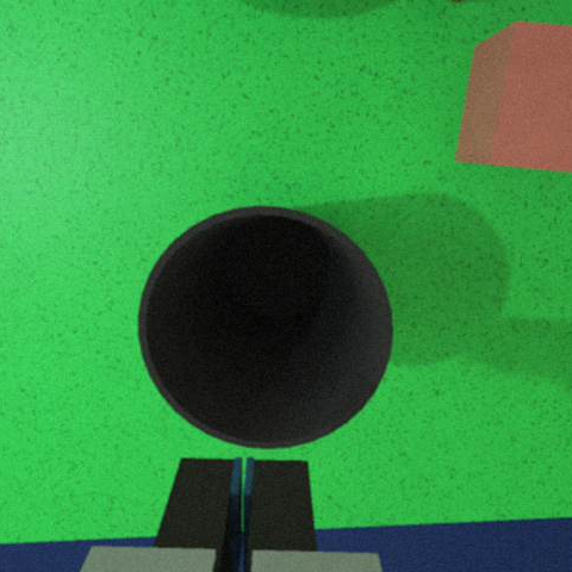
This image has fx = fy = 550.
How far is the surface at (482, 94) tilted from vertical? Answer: 0°
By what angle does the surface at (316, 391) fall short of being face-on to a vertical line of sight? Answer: 83°
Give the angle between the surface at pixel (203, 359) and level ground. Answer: 83°
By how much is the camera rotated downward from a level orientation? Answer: 76°
